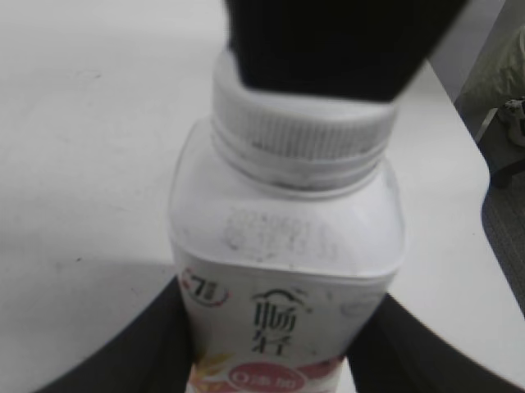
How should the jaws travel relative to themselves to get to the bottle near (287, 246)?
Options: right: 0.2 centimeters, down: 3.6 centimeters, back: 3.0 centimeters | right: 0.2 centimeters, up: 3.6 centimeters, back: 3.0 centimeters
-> right: 0.2 centimeters, up: 3.6 centimeters, back: 3.0 centimeters
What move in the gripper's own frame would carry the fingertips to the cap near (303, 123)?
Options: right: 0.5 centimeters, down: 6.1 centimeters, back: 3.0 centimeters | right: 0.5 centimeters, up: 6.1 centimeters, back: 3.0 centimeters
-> right: 0.5 centimeters, up: 6.1 centimeters, back: 3.0 centimeters
